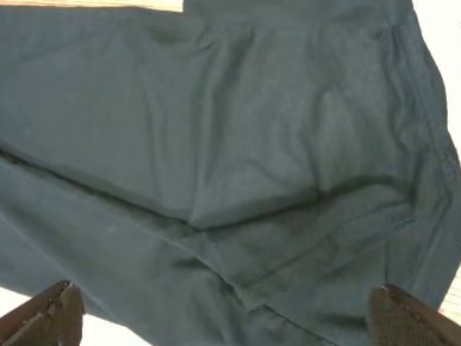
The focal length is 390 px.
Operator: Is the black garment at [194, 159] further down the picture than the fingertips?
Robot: No
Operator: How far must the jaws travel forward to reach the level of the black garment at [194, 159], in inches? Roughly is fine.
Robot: 10 in
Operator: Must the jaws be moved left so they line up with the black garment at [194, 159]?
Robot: Yes
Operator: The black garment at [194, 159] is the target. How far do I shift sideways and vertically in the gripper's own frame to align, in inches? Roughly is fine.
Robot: Left 1 in; down 3 in
